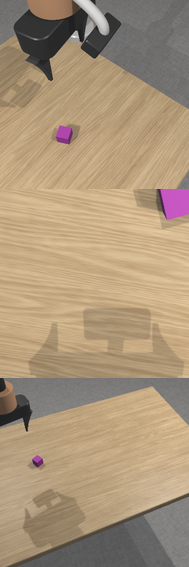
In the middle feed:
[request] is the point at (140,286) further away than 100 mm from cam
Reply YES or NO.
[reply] YES
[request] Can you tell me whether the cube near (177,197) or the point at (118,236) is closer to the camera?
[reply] the cube near (177,197)
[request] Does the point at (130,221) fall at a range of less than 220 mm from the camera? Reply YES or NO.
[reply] NO
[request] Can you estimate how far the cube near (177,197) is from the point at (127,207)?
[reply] 51 mm
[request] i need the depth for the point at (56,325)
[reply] 342 mm
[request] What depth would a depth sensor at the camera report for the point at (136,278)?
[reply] 305 mm
